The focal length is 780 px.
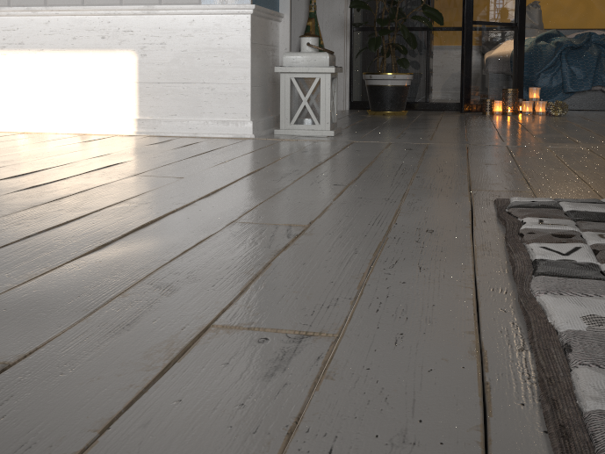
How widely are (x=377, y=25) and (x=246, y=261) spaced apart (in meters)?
5.05

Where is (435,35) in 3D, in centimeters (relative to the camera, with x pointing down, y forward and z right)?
(-148, 591, 104)

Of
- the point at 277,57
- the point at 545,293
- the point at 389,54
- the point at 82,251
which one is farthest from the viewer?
the point at 389,54

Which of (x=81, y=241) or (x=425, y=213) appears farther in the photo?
(x=425, y=213)

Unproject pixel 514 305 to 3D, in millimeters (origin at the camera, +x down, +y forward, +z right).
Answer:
(101, 1043, 279)

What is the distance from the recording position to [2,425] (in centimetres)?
69

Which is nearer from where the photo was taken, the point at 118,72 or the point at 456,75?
the point at 118,72

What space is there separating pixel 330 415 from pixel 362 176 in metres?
1.59

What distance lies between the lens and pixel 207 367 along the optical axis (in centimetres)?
82

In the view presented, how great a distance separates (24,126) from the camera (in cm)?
369

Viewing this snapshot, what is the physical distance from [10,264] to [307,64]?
8.36 ft

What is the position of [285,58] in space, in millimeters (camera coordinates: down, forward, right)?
(-793, 3601, -78)

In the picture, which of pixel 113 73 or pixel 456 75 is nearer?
pixel 113 73

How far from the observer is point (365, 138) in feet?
11.5

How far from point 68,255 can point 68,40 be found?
257 centimetres

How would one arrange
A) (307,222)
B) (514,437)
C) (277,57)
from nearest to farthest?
1. (514,437)
2. (307,222)
3. (277,57)

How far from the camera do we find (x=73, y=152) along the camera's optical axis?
9.27 ft

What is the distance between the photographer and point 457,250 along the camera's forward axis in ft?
4.40

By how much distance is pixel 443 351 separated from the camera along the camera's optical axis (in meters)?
0.86

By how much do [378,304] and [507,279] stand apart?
244 millimetres

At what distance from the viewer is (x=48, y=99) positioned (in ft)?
12.0

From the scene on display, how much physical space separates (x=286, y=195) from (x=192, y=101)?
1743 millimetres

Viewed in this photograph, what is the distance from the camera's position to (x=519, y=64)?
19.0 ft
